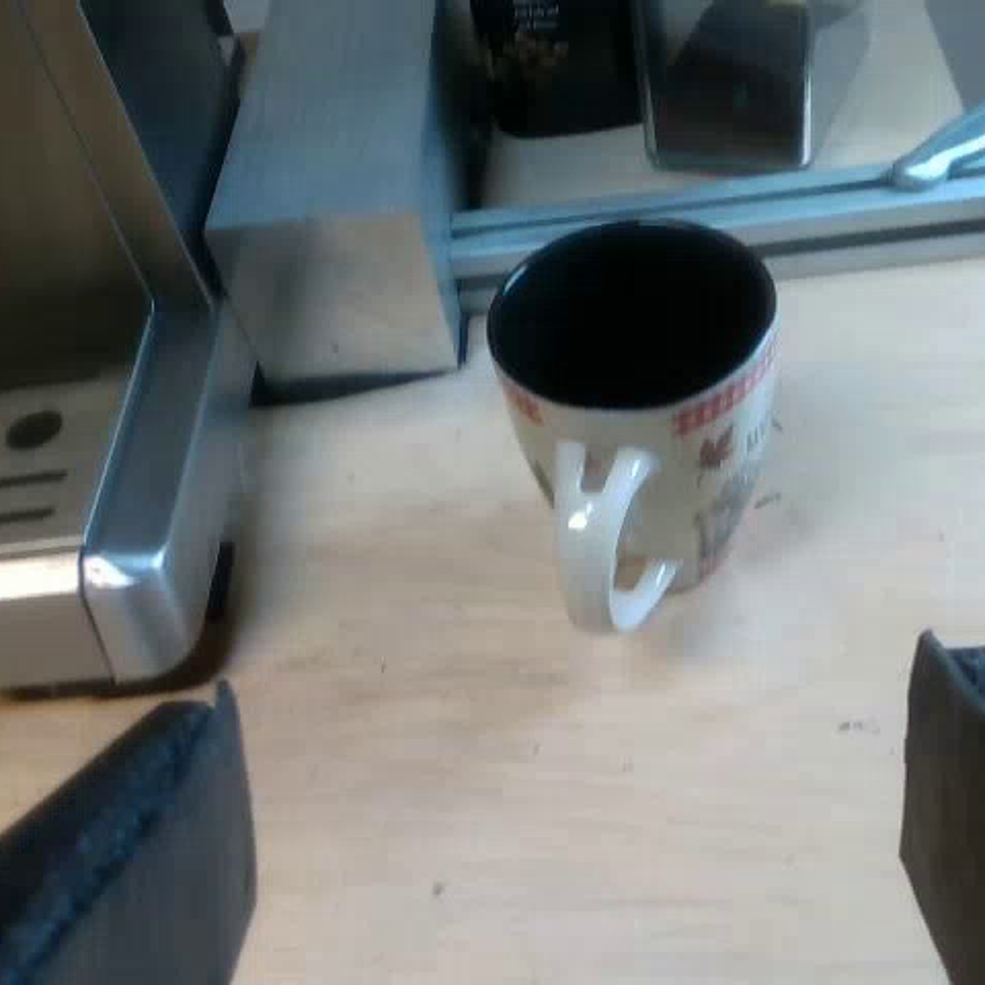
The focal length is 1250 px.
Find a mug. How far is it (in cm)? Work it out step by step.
Position in the image: (633, 329)
Edge pixels: (604, 225), (708, 574)
Apparent span = √((708 - 604)² + (574 - 225)²) = 364 px
Actual span ≈ 11.5 cm
Depth = focal length × actual span / apparent span = 1250 × 11.5 / 364 = 39.5 cm
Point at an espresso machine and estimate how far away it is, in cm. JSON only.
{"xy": [68, 364], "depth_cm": 45.1}
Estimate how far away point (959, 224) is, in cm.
49.8
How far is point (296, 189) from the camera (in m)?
0.462
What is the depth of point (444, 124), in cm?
52.3
